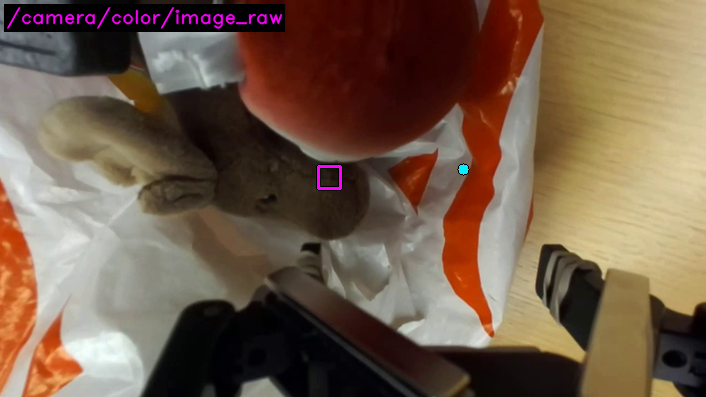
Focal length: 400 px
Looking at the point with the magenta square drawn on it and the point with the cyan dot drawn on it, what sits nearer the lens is the point with the magenta square drawn on it.
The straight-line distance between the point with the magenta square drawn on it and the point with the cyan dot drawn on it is seven centimetres.
